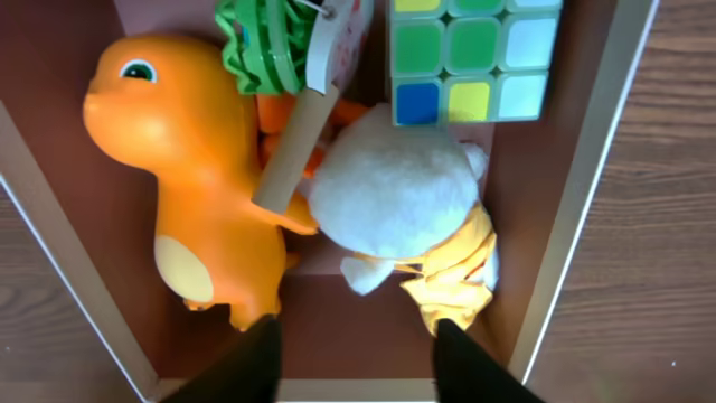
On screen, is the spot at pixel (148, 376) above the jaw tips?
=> No
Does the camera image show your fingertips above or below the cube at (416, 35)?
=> Below
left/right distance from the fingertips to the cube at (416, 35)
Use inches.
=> 0.8 inches right
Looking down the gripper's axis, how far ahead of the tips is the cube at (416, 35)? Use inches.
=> 2.7 inches
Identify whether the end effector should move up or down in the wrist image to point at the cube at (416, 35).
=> Up
